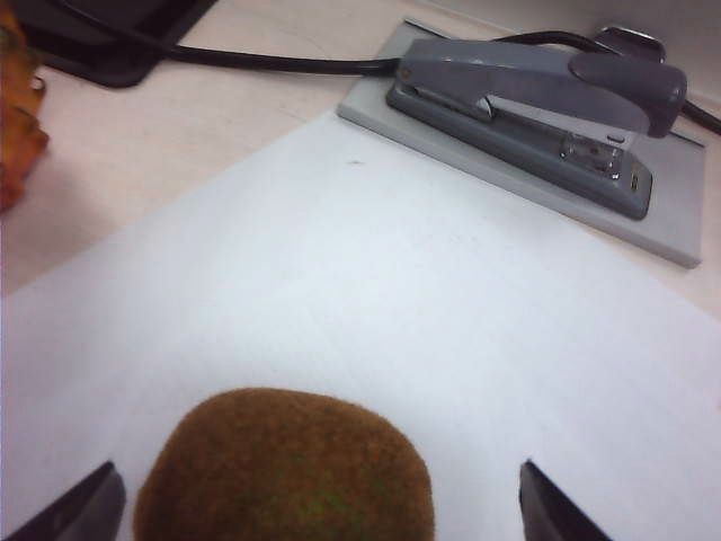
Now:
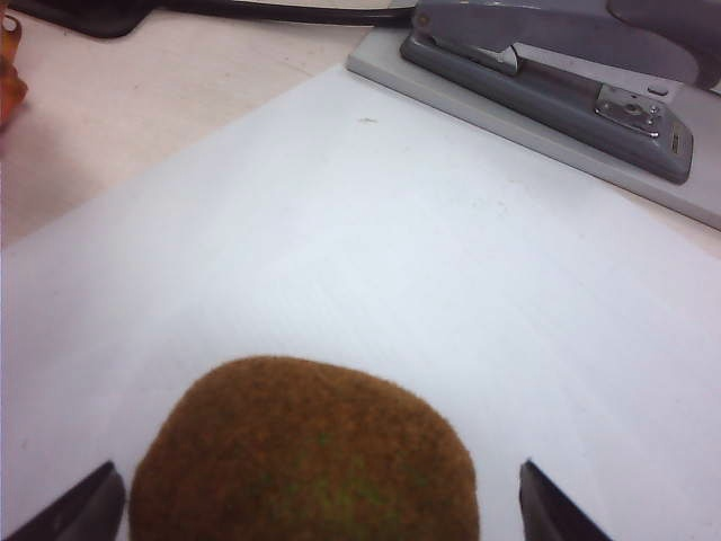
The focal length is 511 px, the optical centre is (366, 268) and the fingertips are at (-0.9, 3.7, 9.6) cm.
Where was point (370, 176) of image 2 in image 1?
[357, 215]
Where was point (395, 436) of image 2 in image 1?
[359, 452]
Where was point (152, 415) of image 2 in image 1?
[151, 442]
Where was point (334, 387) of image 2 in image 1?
[306, 412]
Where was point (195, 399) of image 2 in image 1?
[187, 430]
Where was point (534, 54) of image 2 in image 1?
[505, 105]
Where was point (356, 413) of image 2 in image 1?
[325, 434]
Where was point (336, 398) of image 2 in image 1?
[308, 422]
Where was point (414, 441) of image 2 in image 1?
[374, 455]
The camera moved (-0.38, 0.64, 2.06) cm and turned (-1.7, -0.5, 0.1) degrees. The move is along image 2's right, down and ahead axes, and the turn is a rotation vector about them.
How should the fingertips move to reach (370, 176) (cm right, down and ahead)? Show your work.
Same point in image 1: (357, 215)
Lens distortion: small
With the camera's turn undone = (357, 215) rotated by (1.7, 0.5, -0.1) degrees = (361, 200)
Parallax in y = 200 - 176 = 24 px
Pixels from centre = 200 - 268 = -68 px
Depth = (focal length * move down - pixels from centre * move ahead) / parallax = (511 * 0.64 - (-68) * 2.06) / 24 = (327.04 - (-140.08)) / 24 = 467.12 / 24 = 19.5 cm
Right of the camera = (x - centre x) * depth / focal length = (370 - 366) * 19.5 / 511 = 0.2 cm
Down from the camera = (y - centre y) * depth / focal length = (176 - 268) * 19.5 / 511 = -3.5 cm
From the fingertips = (right, down, depth) - fingertips = (0.2, -3.5, 19.5) - (-0.9, 3.7, 9.6) = (1.1, -7.2, 9.9) cm
Would closing now pinch that exact spot? no
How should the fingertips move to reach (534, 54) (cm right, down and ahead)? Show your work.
Same point in image 1: (505, 105)
Lens distortion: small
With the camera's turn undone = (505, 105) rotated by (1.7, 0.5, -0.1) degrees = (511, 87)
Parallax in y = 87 - 54 = 33 px
Pixels from centre = 87 - 268 = -181 px
Depth = (focal length * move down - pixels from centre * move ahead) / parallax = (511 * 0.64 - (-181) * 2.06) / 33 = (327.04 - (-372.86)) / 33 = 699.9 / 33 = 21.2 cm
Right of the camera = (x - centre x) * depth / focal length = (534 - 366) * 21.2 / 511 = 7.0 cm
Down from the camera = (y - centre y) * depth / focal length = (54 - 268) * 21.2 / 511 = -8.9 cm
From the fingertips = (right, down, depth) - fingertips = (7.0, -8.9, 21.2) - (-0.9, 3.7, 9.6) = (7.9, -12.6, 11.6) cm
Would closing now pinch that exact spot? no
